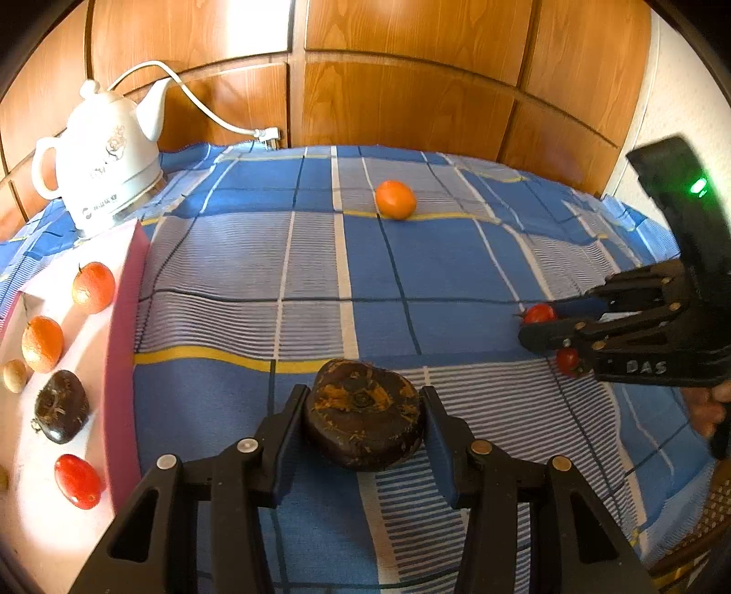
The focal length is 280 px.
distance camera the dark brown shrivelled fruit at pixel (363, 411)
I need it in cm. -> 9.5 centimeters
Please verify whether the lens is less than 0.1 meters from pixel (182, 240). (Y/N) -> N
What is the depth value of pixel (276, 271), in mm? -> 184 millimeters
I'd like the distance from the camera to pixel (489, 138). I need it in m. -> 0.402 meters
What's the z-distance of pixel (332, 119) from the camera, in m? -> 0.362 meters
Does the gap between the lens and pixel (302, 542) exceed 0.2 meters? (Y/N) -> N
